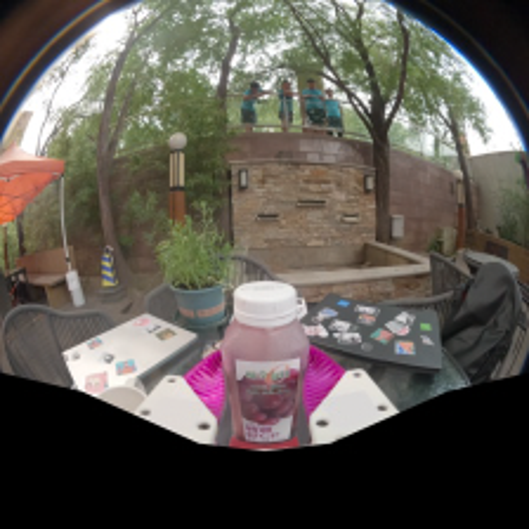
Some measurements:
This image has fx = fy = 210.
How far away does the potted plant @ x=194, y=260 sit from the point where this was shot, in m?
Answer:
0.449 meters.
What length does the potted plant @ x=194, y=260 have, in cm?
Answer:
25.5 centimeters.
